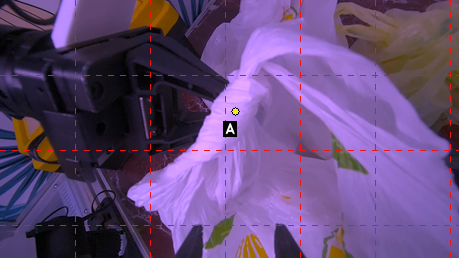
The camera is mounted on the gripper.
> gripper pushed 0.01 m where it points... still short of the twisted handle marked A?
Yes
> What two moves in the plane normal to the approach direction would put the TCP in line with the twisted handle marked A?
0.002 m left and 0.052 m up
